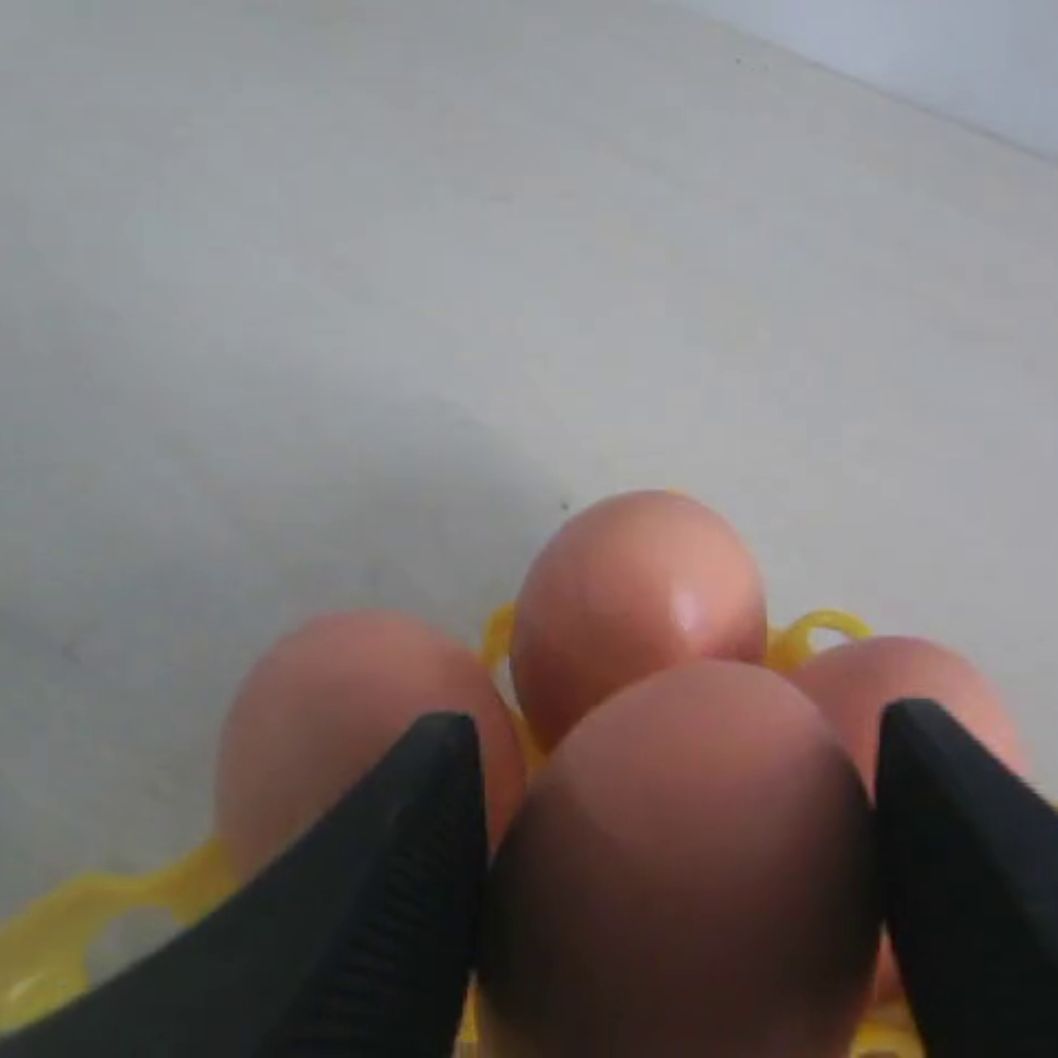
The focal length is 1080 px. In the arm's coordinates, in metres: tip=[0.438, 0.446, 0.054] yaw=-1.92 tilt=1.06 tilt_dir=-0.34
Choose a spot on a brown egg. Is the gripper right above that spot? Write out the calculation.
Brown egg: pixel (688, 847)
Where the gripper would land: (676, 792)
Offset right in the picture ≈ 0.000 m
Offset up in the picture ≈ -0.013 m
Picture right, in the arm's axes = (cos(yaw), sin(yaw)) = (cos(-1.92), sin(-1.92)) = (-0.342, -0.940)
Picture up, in the arm's axes = (-sin(yaw), cos(yaw)) = (0.940, -0.342)
Move = offset right × picture right + offset up × picture up = 0.000 × (-0.342, -0.940) + (-0.013) × (0.940, -0.342) = (-0.012, 0.004) m
New position = tip + move = (0.438, 0.446) + (-0.012, 0.004) = (0.426, 0.450) m
Distance to move = √((-0.012)² + 0.004²) = 0.013 m
Lined up (within 0.02 m)? 0.013 < 0.02, so yes
